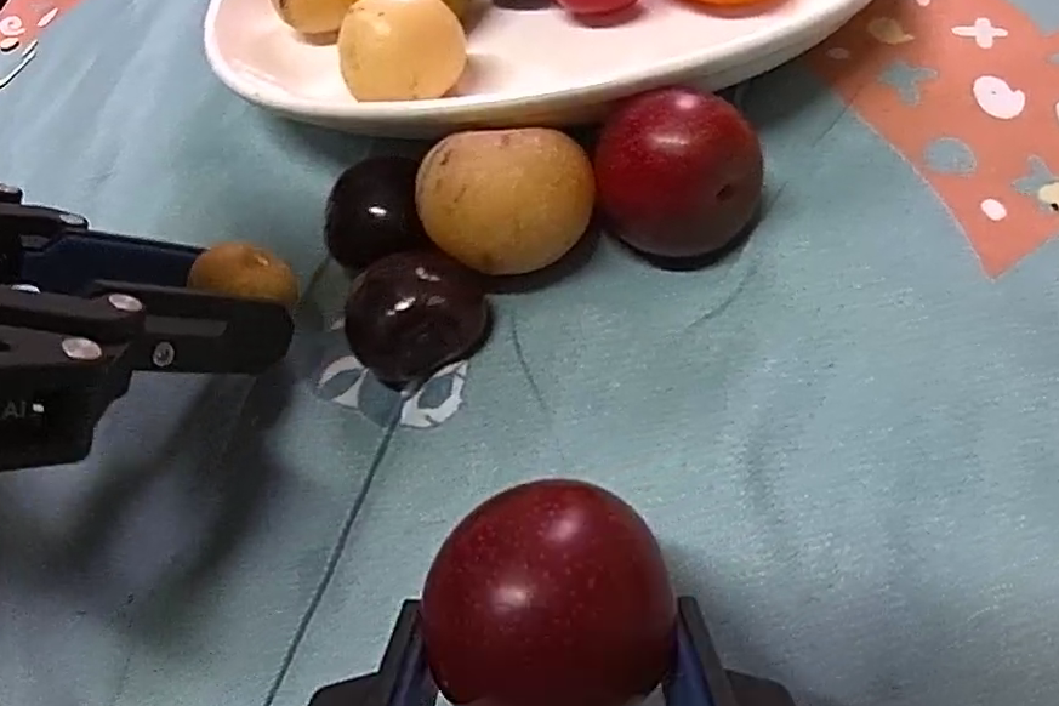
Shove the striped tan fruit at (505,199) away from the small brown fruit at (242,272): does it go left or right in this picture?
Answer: right
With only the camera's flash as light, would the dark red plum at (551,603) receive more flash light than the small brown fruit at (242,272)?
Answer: yes
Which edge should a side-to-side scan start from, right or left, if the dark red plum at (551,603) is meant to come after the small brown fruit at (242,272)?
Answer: left
